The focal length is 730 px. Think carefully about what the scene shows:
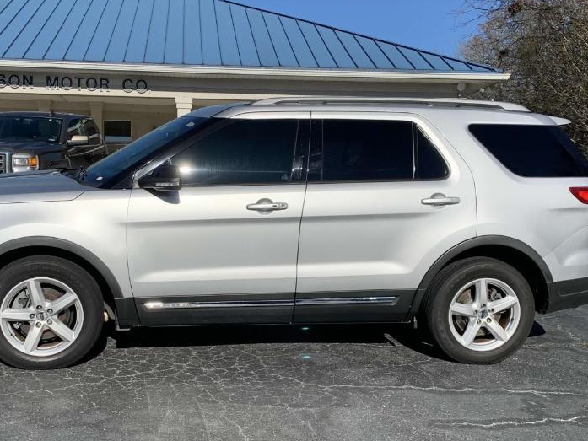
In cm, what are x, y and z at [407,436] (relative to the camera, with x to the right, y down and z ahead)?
(62, 119, 401)

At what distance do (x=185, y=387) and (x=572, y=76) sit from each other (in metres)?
14.8

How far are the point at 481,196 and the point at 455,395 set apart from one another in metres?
1.46

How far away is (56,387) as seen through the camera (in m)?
4.50

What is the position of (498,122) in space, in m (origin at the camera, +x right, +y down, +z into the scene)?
(1.50, -0.72, 5.56)

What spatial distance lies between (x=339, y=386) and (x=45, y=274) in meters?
2.07

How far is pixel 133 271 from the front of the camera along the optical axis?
4.78 metres

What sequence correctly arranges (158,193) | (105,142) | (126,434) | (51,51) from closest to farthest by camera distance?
(126,434) → (158,193) → (105,142) → (51,51)

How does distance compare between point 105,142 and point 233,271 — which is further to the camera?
point 105,142

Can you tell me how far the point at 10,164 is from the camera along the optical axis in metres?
10.1

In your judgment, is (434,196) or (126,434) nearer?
(126,434)

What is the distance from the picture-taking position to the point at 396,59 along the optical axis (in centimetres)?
1867

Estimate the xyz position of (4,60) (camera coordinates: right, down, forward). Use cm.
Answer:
(-667, -370, 1666)

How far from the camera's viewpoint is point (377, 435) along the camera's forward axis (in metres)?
4.00

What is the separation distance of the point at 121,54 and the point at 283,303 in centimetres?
1388

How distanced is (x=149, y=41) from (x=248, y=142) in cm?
1437

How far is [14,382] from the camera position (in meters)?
4.56

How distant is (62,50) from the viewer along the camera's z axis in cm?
1755

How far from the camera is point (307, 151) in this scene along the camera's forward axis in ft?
16.9

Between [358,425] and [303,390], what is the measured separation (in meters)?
0.61

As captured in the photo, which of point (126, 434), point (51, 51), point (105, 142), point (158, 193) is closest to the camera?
point (126, 434)

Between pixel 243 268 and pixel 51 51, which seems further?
pixel 51 51

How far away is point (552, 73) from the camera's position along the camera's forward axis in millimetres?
18485
